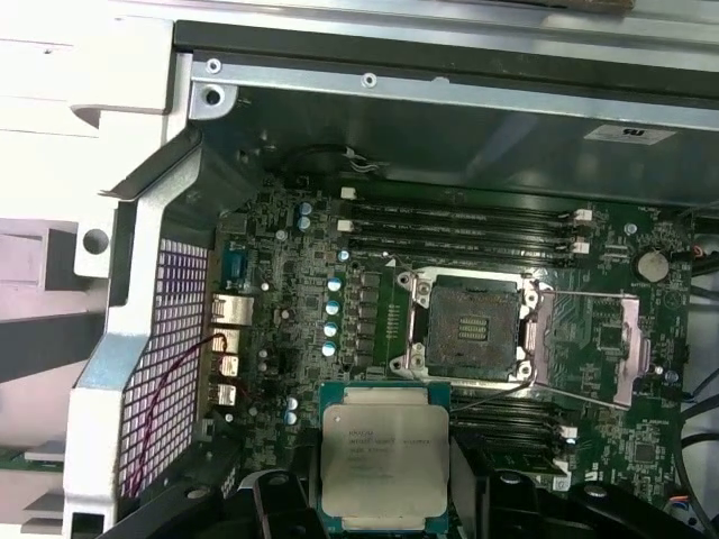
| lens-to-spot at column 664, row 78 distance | 14 cm |
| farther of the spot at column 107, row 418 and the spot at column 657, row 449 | The spot at column 657, row 449 |
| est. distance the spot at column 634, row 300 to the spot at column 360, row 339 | 16 cm |
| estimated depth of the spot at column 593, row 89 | 14 cm |
